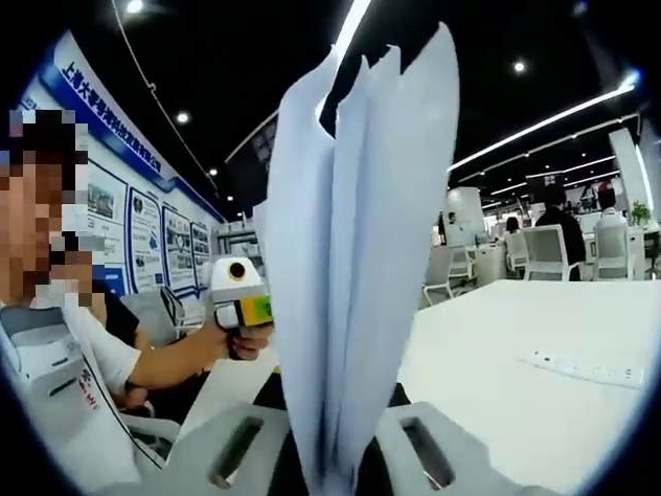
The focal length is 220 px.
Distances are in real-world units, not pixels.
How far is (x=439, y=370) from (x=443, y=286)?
1859 millimetres

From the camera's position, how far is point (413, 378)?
1.050 feet

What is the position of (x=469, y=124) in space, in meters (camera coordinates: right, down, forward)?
(2.346, -2.122, 2.747)

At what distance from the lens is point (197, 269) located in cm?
317.2

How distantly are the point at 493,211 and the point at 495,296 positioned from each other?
6.701 metres

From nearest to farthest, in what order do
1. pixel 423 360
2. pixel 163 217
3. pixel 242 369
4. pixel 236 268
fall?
pixel 236 268, pixel 423 360, pixel 242 369, pixel 163 217

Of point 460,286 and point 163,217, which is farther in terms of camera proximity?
point 460,286

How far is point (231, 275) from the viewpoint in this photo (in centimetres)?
28.6

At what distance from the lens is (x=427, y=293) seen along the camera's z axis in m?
2.013

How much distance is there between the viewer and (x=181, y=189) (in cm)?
275.8

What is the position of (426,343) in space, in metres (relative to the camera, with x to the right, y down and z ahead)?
(0.225, 0.224, 0.447)

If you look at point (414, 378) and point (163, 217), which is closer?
point (414, 378)

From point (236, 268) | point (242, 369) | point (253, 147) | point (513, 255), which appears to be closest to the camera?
point (236, 268)

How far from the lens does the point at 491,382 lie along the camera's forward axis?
227mm

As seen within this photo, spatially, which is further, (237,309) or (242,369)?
(242,369)

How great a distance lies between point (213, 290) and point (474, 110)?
12.650 ft

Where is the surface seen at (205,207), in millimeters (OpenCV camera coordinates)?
(-2610, -852, 4019)

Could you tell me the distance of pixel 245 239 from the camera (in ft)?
17.262

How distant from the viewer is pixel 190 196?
318.3 centimetres

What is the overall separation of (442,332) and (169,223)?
3098 mm

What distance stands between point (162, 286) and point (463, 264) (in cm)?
408.0

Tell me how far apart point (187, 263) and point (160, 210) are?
102.0 centimetres

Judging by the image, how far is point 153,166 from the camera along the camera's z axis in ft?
6.023
